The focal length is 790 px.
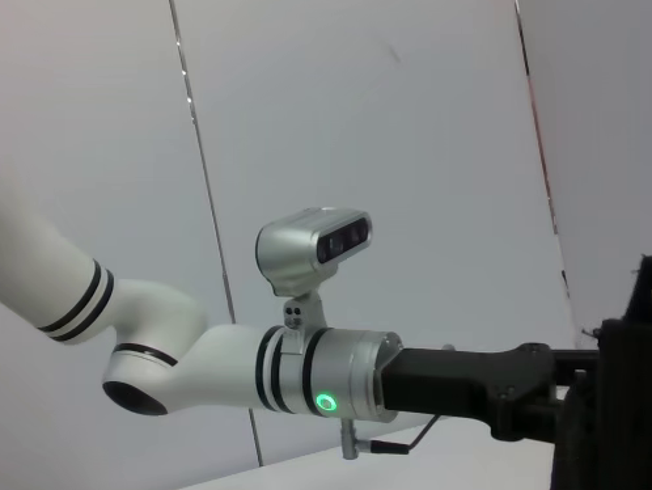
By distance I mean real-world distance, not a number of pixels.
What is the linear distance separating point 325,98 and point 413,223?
0.621ft

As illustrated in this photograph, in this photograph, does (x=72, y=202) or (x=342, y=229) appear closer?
(x=342, y=229)

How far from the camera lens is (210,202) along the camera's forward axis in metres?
0.934

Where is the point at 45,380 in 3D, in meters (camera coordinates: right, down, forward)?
(-0.319, 0.154, 0.898)

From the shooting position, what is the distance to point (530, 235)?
3.405 ft

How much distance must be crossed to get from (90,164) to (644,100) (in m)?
0.605

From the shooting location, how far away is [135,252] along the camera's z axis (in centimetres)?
91.2

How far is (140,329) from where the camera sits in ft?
2.119

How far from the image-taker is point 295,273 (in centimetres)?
55.8

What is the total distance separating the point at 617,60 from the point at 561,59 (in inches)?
3.85

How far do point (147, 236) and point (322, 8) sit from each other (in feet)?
1.126

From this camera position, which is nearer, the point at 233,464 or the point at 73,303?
the point at 73,303

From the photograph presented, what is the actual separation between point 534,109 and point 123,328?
62.9cm

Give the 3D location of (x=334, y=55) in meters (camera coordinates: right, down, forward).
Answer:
(0.010, -0.229, 0.965)

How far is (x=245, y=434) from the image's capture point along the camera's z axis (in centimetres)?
95.7

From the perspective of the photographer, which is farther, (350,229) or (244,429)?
(244,429)

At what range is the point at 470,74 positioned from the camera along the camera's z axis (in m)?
1.008

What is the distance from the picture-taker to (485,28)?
1.009 meters

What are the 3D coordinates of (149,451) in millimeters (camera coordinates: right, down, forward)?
(-207, 243, 929)

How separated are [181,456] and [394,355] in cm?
46.0

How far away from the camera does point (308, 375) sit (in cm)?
58.3
